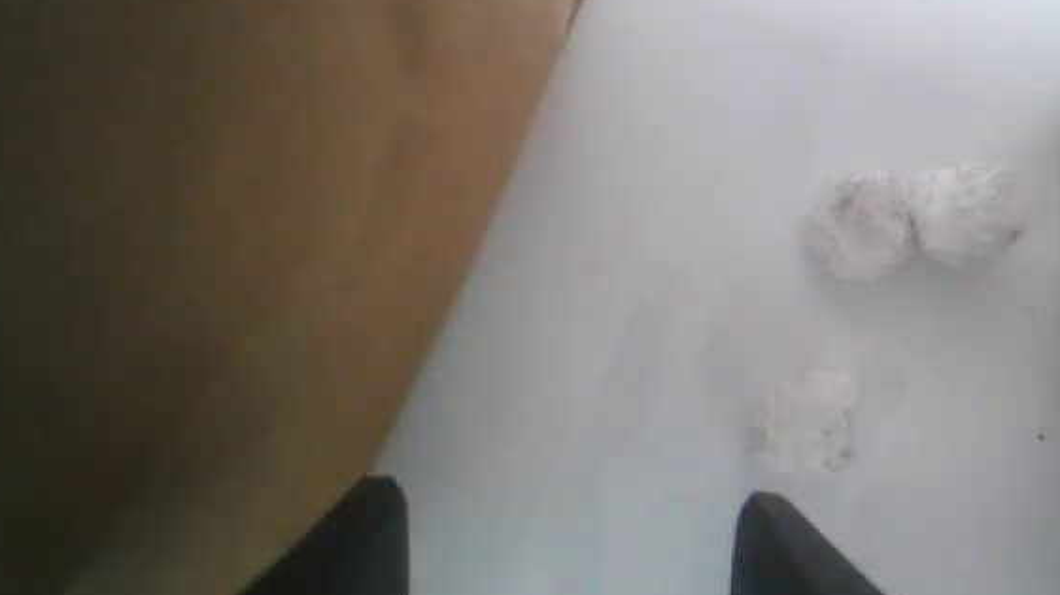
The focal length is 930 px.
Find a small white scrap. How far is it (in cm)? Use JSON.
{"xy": [807, 412], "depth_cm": 15.4}
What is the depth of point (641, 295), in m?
0.164
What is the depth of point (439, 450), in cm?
15.7
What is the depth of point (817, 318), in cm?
16.0
